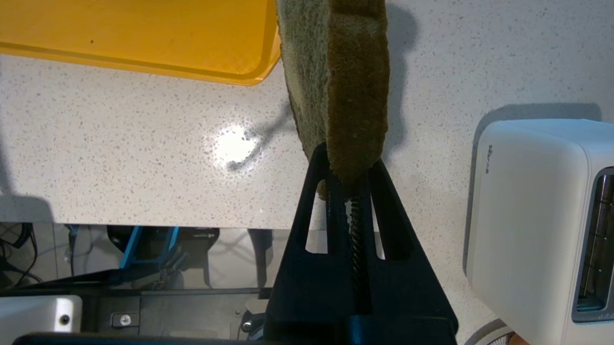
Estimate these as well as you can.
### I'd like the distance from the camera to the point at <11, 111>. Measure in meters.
0.378

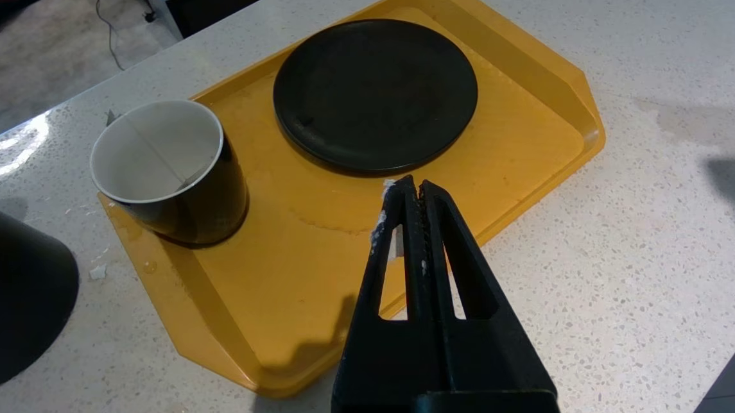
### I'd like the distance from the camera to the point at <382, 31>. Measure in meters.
0.473

